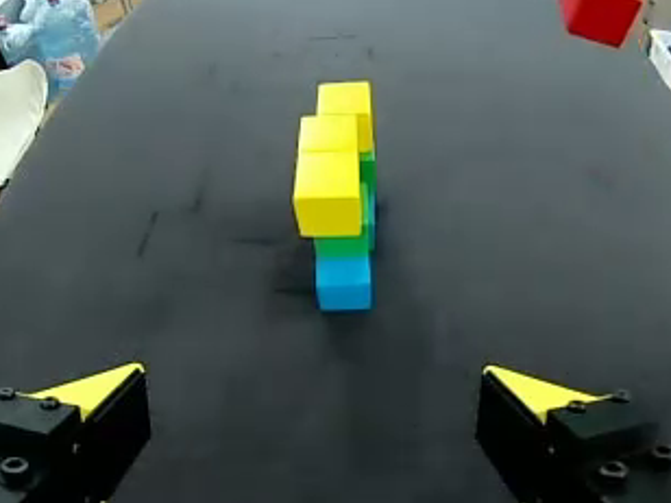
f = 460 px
**Question:** If the picture were rotated 270 degrees clockwise, would the red cube at x=602, y=1 appear above or below the blue cube at x=340, y=277?
(1) below (2) above
**Answer:** 2

**Question:** Would pushing the red cube at x=602, y=1 toward the yellow cube at x=325, y=175 send it rightward in this image?
(1) no (2) yes
**Answer:** 1

**Question:** In a top-to-bottom list of what's in the photo, would the blue cube at x=340, y=277 be placed after the red cube at x=602, y=1?
(1) no (2) yes
**Answer:** 2

**Question:** In 'the red cube at x=602, y=1 is ___ the camera than the blue cube at x=340, y=277', which phrase, farther from or closer to, would make the sentence right?
(1) farther from (2) closer to
**Answer:** 2

**Question:** If you pan a magnifier downward starting at the photo's top edge, which of the yellow cube at x=325, y=175 or the blue cube at x=340, y=277 does it pass over first?
(1) the yellow cube (2) the blue cube
**Answer:** 1

**Question:** If your eyes travel down the frame, which of the yellow cube at x=325, y=175 or the red cube at x=602, y=1 is the final one they meet?
(1) the red cube (2) the yellow cube
**Answer:** 2

